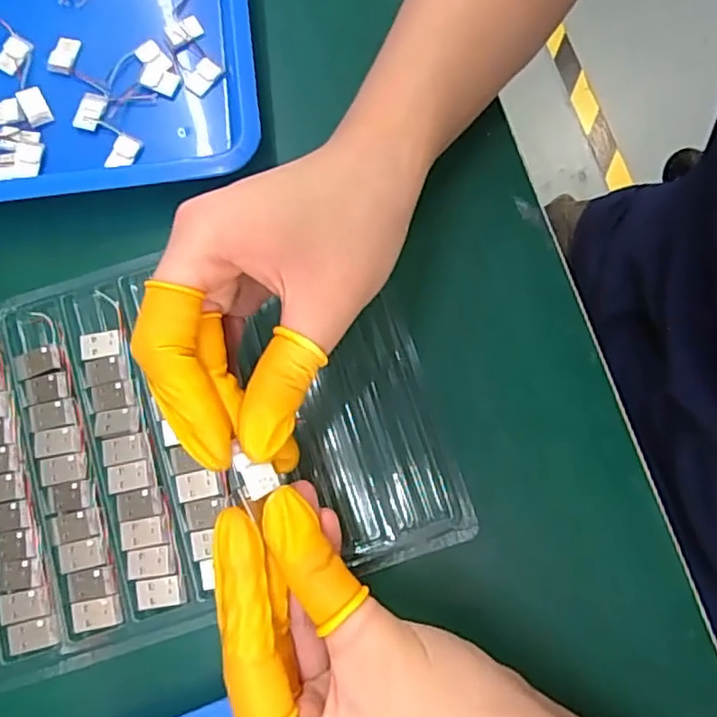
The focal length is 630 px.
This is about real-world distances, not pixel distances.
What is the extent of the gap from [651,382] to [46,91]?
1.211 feet

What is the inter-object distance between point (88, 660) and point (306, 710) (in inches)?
4.81

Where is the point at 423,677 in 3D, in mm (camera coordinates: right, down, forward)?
(18, 90, 183)

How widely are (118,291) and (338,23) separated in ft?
0.638

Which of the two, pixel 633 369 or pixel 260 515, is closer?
pixel 260 515

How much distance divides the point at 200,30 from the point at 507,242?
0.625 feet

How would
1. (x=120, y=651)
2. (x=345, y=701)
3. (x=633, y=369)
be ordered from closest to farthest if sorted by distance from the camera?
(x=345, y=701) → (x=120, y=651) → (x=633, y=369)

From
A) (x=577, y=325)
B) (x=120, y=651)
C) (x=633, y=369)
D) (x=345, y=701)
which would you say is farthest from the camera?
(x=633, y=369)

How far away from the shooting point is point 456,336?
29.0cm

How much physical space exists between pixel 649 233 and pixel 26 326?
0.375 metres

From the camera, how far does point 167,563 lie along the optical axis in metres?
0.263

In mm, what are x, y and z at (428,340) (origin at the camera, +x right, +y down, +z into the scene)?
(31, -8, 288)

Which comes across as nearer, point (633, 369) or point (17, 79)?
point (17, 79)

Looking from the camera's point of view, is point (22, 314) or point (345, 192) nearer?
point (345, 192)

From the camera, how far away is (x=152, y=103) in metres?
0.305

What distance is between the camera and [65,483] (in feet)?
0.874

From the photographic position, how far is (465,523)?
27.4cm

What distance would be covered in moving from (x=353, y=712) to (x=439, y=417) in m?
0.131

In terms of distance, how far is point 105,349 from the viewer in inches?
10.98

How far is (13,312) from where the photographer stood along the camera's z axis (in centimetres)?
28.1

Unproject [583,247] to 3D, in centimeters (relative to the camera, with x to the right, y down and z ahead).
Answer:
(16.2, -8.1, 46.3)

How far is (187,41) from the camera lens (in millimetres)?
309

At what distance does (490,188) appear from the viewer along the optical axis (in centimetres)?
30.1
